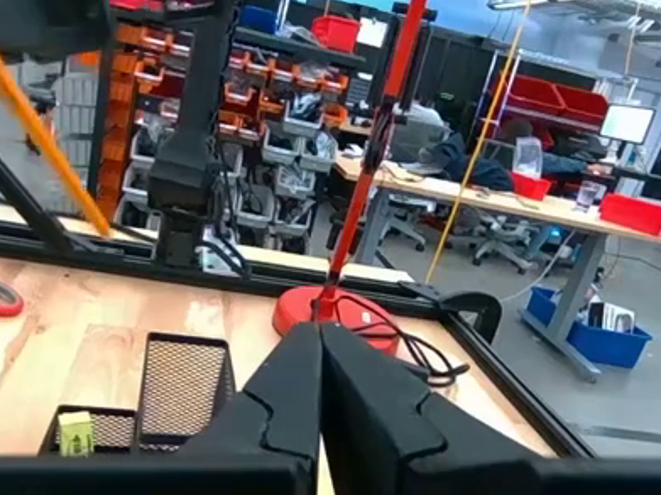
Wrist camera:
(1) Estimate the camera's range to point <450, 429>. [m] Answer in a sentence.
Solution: Relative to the camera, point <450, 429> sits at a depth of 0.065 m.
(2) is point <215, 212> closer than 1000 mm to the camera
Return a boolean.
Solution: true
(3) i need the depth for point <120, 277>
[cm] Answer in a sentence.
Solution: Measured from the camera, point <120, 277> is 63.4 cm away.
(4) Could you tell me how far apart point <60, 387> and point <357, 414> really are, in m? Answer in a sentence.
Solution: Point <60, 387> and point <357, 414> sit about 0.417 m from each other.
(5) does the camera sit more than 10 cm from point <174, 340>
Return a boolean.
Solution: true
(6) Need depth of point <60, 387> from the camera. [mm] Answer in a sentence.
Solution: Along the camera's viewing axis, point <60, 387> is 416 mm out.
